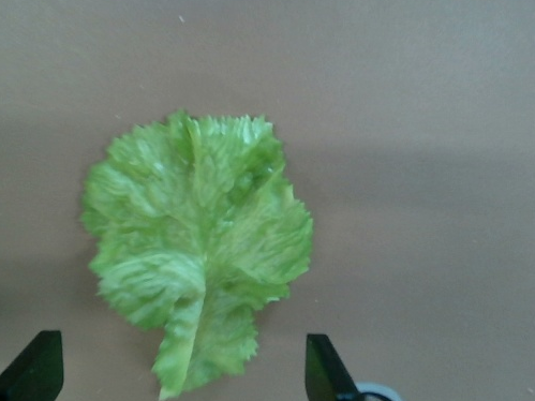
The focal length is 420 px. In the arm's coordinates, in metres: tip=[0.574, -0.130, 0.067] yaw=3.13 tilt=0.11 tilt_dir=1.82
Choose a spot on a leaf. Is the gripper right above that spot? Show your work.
Leaf: pixel (196, 243)
Going straight down, the gripper lands at: (189, 285)
Error right in the image ~ 0.004 m
Error up in the image ~ 0.019 m
Image right, in the arm's axes = (cos(yaw), sin(yaw)) = (cos(3.13), sin(3.13)) = (-1.000, 0.012)
Image up, in the arm's axes = (-sin(yaw), cos(yaw)) = (-0.012, -1.000)
Move = error right * image right + error up * image up = 0.004 * (-1.000, 0.012) + 0.019 * (-0.012, -1.000) = (-0.004, -0.019) m
Goal = tip + move = (0.574, -0.130) + (-0.004, -0.019) = (0.570, -0.149) m
Length of the move = sqrt((-0.004)**2 + (-0.019)**2) = 0.019 m
Lined up (within 0.02 m)? 0.019 < 0.02, so yes
